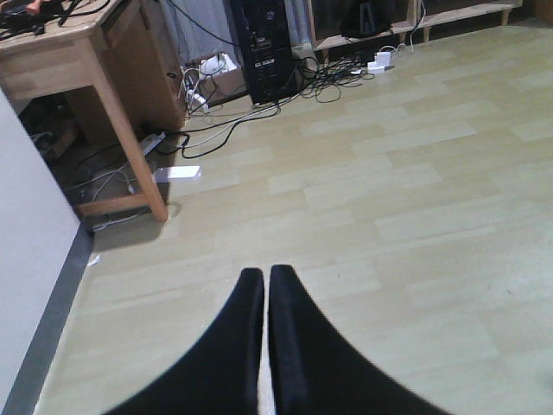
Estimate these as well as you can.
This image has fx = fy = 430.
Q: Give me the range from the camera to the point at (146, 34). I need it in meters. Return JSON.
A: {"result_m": 1.989}
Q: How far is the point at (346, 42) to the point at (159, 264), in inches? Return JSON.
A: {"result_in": 68.2}
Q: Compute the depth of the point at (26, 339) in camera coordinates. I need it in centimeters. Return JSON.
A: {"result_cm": 114.0}
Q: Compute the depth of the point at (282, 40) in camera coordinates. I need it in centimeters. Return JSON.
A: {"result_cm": 214.2}
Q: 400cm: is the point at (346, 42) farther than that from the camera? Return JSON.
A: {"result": false}
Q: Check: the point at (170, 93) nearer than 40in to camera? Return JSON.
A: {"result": false}
